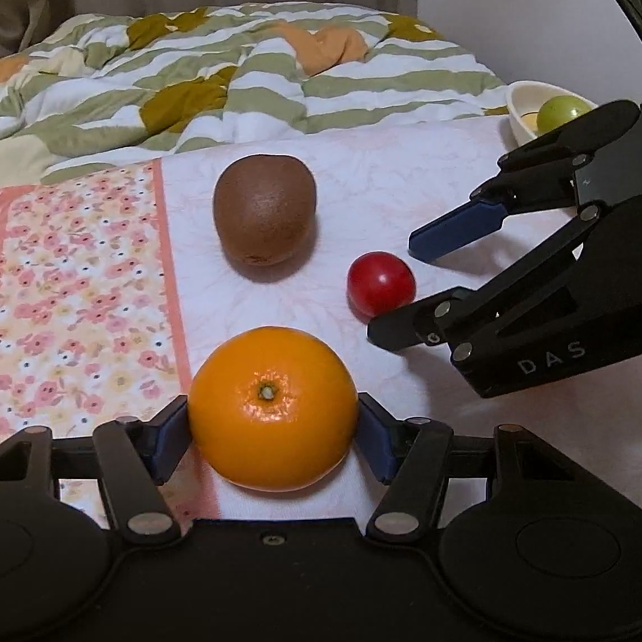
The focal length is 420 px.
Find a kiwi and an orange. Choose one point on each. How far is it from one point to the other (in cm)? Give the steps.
Kiwi: pixel (266, 197), depth ≈ 19.2 cm
Orange: pixel (272, 402), depth ≈ 12.1 cm
Gap in the image plane ≈ 8.0 cm
Depth gap = 19.2 - 12.1 = 7.1 cm
Distance = √(gap in the image plane² + depth gap²) = √(8.0² + 7.1²) = 10.7 cm
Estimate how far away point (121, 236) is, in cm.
22.5
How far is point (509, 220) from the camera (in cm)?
23.7
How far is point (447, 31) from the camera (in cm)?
100.2
